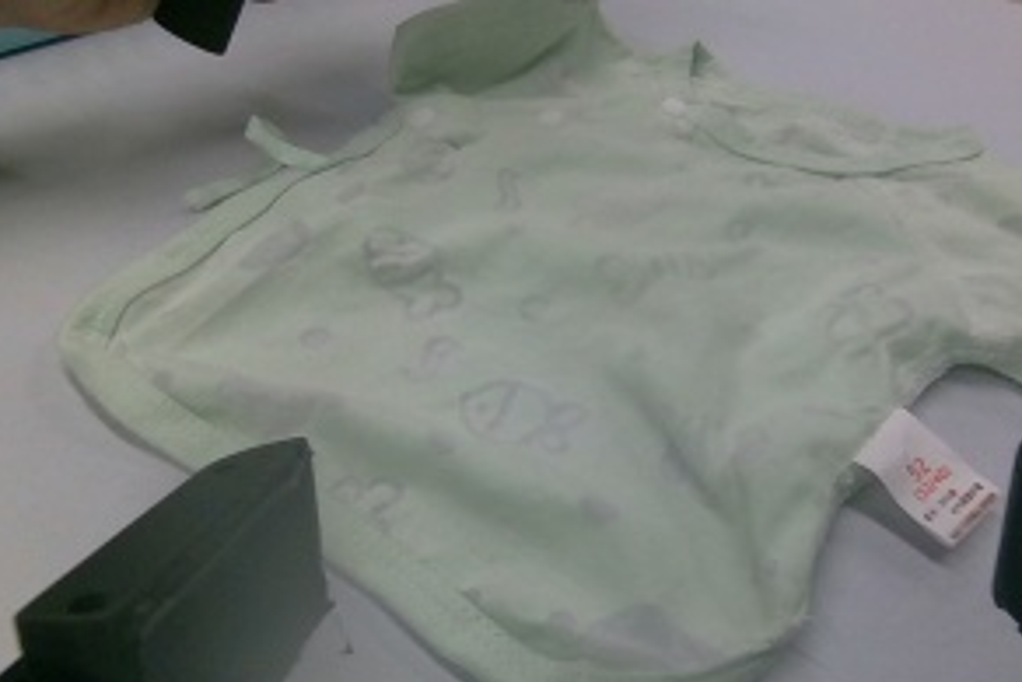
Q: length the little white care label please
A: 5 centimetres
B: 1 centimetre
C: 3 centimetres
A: C
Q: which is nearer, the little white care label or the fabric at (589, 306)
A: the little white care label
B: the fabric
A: A
